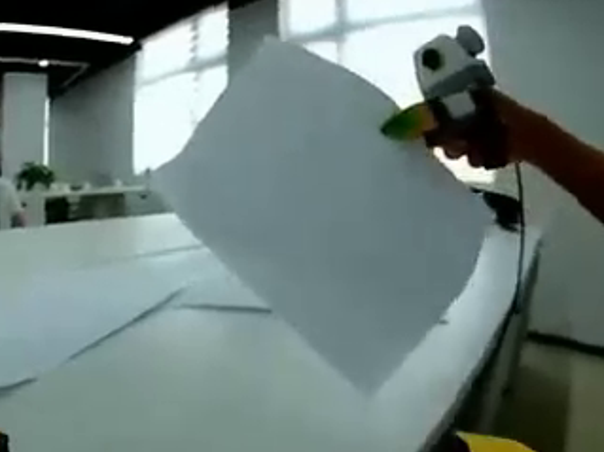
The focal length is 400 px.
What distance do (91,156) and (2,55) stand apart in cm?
211.0

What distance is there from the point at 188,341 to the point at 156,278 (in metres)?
0.219

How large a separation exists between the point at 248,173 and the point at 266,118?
53 mm

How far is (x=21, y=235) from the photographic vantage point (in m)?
0.804

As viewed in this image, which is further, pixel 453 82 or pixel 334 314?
pixel 453 82

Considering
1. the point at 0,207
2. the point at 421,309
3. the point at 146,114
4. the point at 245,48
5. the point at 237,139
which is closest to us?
the point at 421,309

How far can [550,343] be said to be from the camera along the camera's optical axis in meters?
2.197

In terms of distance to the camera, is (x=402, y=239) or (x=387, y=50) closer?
(x=402, y=239)

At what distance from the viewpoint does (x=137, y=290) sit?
0.460m

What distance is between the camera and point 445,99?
1.075 feet

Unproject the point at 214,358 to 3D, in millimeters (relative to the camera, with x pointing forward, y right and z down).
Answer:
(299, -67, 105)

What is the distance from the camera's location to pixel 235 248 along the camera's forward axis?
1.010 ft

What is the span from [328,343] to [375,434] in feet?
0.235

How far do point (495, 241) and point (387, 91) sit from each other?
1.984 meters

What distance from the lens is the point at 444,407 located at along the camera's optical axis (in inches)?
9.63

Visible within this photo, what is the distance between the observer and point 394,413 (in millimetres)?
238

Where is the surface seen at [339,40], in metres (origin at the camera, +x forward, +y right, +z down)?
(2.915, 0.353, -1.456)

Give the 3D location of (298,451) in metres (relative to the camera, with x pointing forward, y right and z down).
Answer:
(0.195, 0.003, 0.123)

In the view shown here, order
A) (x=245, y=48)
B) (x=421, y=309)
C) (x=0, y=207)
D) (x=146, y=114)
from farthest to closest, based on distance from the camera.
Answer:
1. (x=146, y=114)
2. (x=245, y=48)
3. (x=0, y=207)
4. (x=421, y=309)

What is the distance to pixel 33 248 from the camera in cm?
66.8

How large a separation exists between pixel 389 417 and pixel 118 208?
12.671 feet

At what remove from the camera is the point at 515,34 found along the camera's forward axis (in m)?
2.133

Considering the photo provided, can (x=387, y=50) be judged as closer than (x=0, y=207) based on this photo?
No
